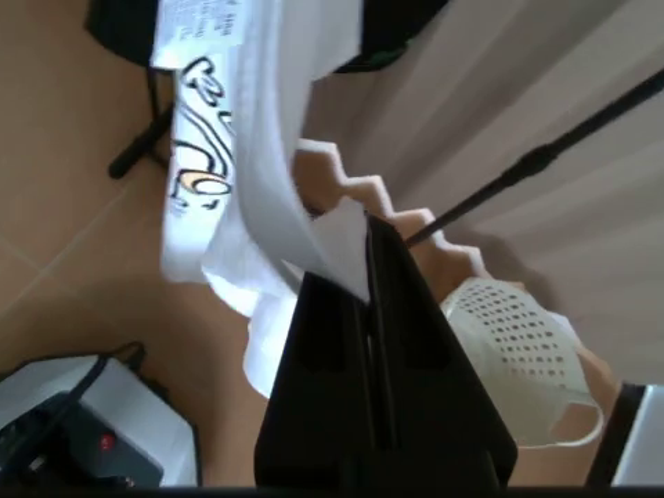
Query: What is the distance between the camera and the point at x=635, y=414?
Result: 144 centimeters
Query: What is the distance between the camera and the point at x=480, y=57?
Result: 92 centimeters
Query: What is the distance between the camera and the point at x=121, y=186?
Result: 127 centimeters
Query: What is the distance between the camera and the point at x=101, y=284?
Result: 119 centimeters
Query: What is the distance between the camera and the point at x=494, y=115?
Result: 95 centimeters
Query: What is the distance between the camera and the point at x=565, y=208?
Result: 110 centimeters
